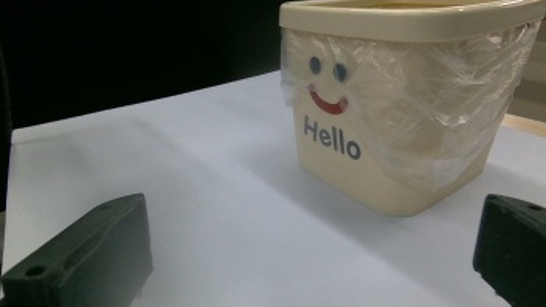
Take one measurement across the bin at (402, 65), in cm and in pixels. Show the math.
Actual size ≈ 16.8 cm
Edge pixels: (290, 106), (507, 106)
Apparent size = 507 − 290 = 217 px
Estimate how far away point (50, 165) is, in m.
0.377
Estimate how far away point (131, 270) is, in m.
0.079
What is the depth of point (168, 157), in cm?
37.7
